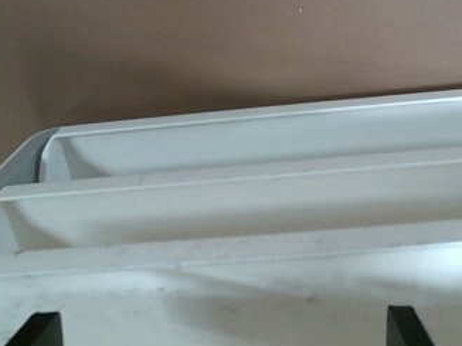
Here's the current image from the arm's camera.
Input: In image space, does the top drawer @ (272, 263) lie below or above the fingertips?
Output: Above
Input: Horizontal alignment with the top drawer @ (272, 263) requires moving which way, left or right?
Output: Right
